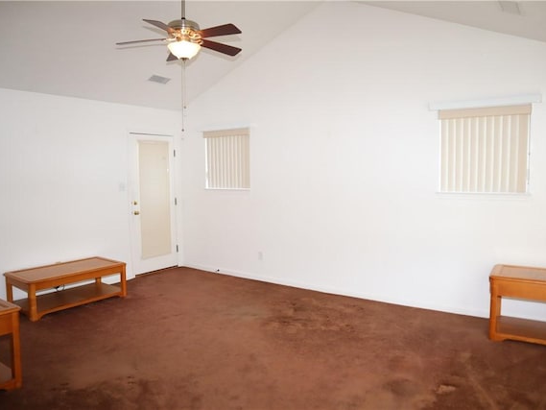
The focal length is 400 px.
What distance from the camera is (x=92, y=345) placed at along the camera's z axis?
3.59 m

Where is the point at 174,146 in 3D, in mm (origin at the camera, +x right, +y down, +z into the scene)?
(-1553, -920, 6242)

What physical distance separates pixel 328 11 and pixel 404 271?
10.5ft

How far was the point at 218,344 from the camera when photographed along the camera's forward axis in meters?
3.61

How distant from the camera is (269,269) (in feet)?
18.3

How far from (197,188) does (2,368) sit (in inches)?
146

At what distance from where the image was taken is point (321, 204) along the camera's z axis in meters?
5.03

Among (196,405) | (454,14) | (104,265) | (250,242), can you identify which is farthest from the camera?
(250,242)

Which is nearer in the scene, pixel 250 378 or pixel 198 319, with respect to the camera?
pixel 250 378

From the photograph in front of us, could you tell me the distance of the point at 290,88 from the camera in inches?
205

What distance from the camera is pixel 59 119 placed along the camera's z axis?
4.82 metres

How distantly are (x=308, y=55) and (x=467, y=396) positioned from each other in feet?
13.1

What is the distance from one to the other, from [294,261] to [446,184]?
2129 mm

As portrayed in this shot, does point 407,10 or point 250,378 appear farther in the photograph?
point 407,10

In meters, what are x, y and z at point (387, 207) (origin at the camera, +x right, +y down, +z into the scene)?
(1.30, 0.03, 4.56)

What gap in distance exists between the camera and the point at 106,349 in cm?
350

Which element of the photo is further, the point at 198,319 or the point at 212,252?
the point at 212,252

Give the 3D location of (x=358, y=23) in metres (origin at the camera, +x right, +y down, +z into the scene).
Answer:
(0.98, -2.08, 4.60)

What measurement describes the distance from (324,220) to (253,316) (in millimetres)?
1509

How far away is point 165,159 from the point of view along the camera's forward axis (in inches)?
242

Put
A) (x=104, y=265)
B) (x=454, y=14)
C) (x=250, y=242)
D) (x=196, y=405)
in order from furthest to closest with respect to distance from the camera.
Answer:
(x=250, y=242) → (x=104, y=265) → (x=454, y=14) → (x=196, y=405)

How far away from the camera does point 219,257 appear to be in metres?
6.08

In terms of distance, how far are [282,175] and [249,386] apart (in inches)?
118
